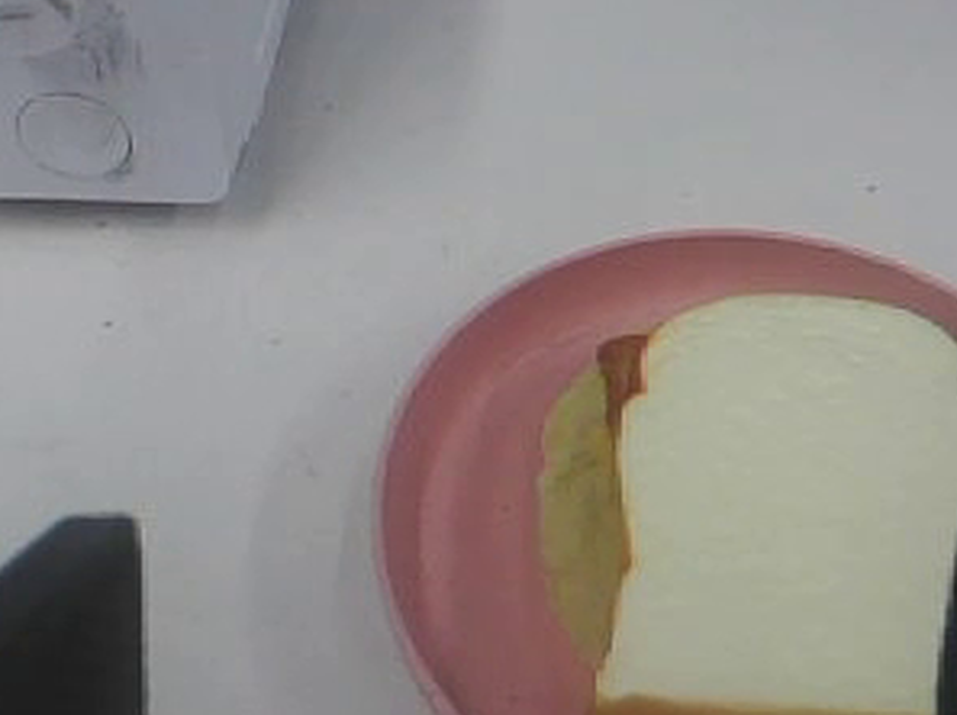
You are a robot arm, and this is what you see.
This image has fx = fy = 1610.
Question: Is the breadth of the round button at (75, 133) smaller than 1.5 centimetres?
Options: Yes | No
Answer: No

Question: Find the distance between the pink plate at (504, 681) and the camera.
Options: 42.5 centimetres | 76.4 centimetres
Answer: 42.5 centimetres

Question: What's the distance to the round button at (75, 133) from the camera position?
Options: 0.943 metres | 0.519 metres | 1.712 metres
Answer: 0.519 metres

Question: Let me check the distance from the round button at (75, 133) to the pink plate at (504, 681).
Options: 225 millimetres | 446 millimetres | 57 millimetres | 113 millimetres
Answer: 225 millimetres

